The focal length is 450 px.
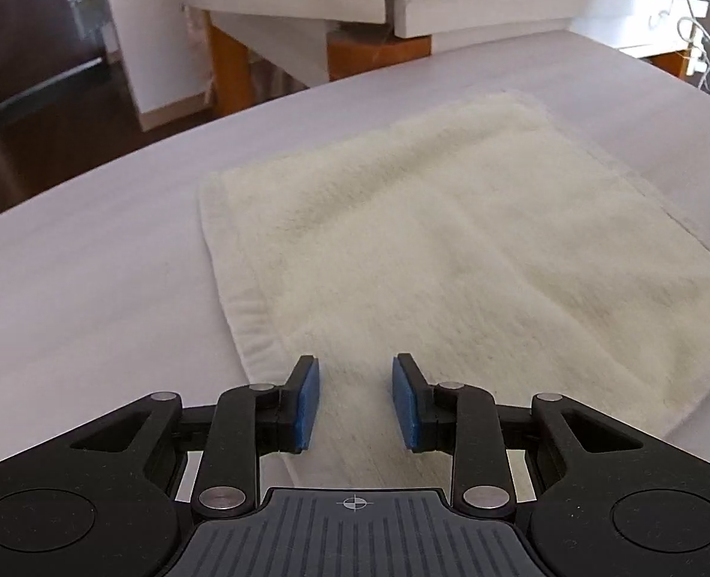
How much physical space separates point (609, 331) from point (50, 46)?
133.36 inches

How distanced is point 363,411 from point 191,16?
1548mm

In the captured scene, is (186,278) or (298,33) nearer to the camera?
(186,278)

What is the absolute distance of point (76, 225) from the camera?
0.260m

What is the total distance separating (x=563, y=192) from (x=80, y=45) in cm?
325.8

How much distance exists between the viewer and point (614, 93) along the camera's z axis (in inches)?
14.03

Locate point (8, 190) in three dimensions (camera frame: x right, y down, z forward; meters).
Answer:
(-1.526, -0.401, 1.505)

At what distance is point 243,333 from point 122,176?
189 millimetres

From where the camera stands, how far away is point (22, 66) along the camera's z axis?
216.0 cm

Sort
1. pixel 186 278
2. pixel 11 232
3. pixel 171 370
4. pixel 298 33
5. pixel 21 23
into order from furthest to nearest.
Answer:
pixel 21 23, pixel 298 33, pixel 11 232, pixel 186 278, pixel 171 370

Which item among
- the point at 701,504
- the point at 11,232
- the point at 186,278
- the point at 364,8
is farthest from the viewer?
the point at 364,8

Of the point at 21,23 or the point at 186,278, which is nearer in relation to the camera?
the point at 186,278

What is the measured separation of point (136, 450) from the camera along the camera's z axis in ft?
0.238

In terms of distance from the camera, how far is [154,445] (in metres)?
0.076

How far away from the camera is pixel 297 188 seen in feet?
0.881

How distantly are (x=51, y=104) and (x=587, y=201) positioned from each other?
9.652 ft

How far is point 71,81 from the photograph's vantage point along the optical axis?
2335 mm

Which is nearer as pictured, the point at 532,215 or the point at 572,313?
the point at 572,313

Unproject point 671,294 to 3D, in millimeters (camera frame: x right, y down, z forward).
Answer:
(164, 6, 191)

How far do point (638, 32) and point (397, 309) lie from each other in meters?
0.758

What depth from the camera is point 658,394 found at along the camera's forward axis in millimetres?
156

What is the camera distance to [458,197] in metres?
0.250

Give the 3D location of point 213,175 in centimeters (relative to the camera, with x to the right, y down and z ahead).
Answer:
(-9.5, -7.5, 28.6)
